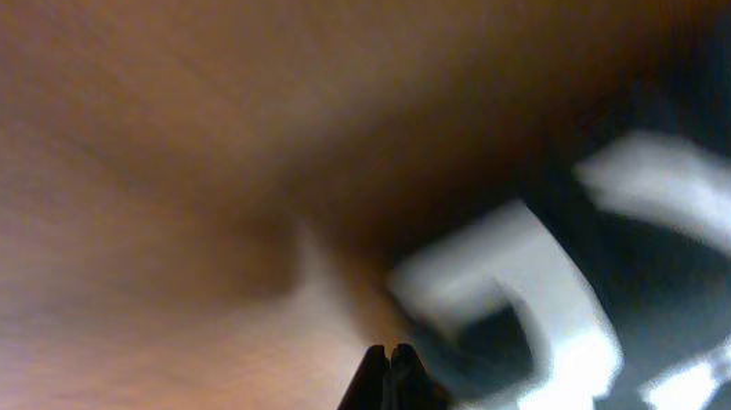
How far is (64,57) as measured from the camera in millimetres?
78

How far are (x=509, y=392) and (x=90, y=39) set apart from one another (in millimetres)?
112

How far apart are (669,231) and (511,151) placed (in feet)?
0.140

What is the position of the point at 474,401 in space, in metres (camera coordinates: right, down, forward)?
(0.026, 0.047, 0.106)

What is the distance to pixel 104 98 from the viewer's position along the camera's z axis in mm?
82

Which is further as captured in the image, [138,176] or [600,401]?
[600,401]

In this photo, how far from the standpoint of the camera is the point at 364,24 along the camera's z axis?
0.095 m

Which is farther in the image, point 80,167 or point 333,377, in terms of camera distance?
point 333,377

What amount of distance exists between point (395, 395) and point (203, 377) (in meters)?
0.053

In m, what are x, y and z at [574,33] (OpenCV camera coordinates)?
(0.055, -0.045, 0.115)

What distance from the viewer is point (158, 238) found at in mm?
91

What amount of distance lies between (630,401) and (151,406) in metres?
0.120

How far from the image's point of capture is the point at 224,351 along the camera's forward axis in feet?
0.336

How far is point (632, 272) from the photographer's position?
105 mm

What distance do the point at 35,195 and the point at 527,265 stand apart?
9.8 centimetres

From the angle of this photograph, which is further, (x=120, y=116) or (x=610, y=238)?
(x=610, y=238)

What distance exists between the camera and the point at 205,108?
8.8cm

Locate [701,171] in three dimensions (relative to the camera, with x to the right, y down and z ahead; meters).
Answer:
(0.082, -0.008, 0.103)

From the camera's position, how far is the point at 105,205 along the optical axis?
0.282 feet

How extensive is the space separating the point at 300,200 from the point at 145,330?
41 millimetres

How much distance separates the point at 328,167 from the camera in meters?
0.100
